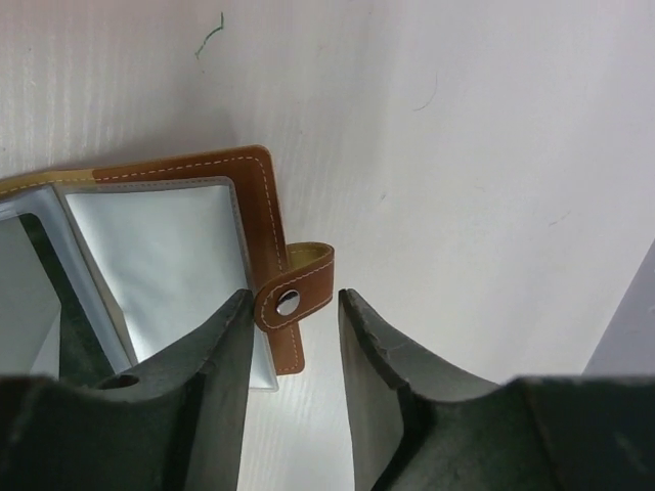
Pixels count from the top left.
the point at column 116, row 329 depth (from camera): 16.9 centimetres
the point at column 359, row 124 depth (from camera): 19.3 centimetres
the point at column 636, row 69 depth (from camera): 26.4 centimetres
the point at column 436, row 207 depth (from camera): 23.7 centimetres
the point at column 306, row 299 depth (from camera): 15.6 centimetres
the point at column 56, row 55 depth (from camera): 13.1 centimetres
